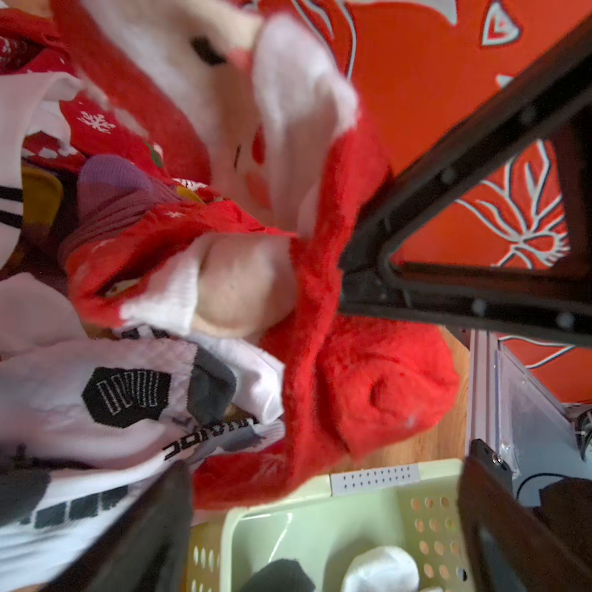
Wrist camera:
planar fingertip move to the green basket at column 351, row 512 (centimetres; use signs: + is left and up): (-2.4, -19.1)
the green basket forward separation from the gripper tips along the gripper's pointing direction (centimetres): 10.3
